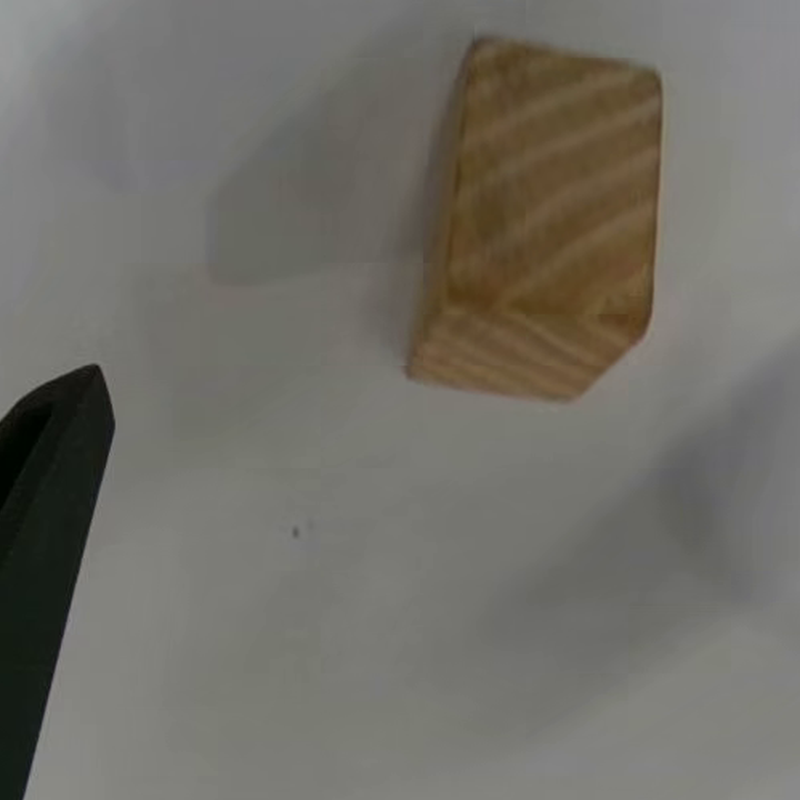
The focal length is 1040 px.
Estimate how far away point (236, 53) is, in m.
0.128
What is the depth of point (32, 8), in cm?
12.5
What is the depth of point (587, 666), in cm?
18.3
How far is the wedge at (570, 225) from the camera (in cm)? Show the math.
Actual size ≈ 2.7 cm
Opposite edges: (434, 207), (658, 238)
Size in the image = √((658 - 434)² + (238 - 207)²) = 226 px
Distance from the camera = focal length × actual size / size in the image = 1040 × 2.7 / 226 = 12.4 cm
